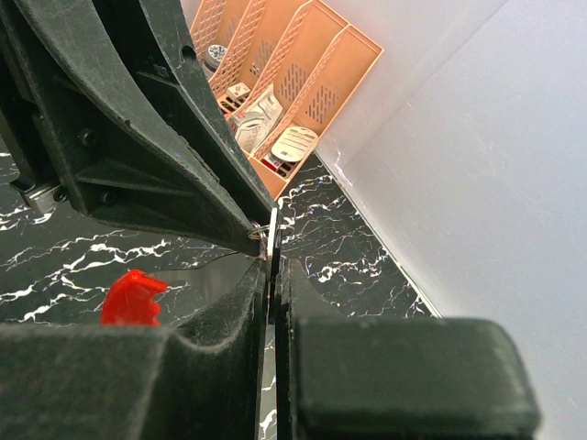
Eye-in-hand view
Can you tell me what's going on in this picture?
Black gripper jaws meet at a thin, shiny piece above a black surface with white veins, with a red-handled tool and an orange organizer holding small items beyond.
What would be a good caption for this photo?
A gripper at work over a dark marbled countertop beside a pale wall.
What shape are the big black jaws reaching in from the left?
They are curved and taper toward a narrow tip.
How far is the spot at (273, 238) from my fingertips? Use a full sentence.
Right now, the spot at (273, 238) is 0.017 meters from the gripper tips.
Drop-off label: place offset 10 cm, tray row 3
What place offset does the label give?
10 cm
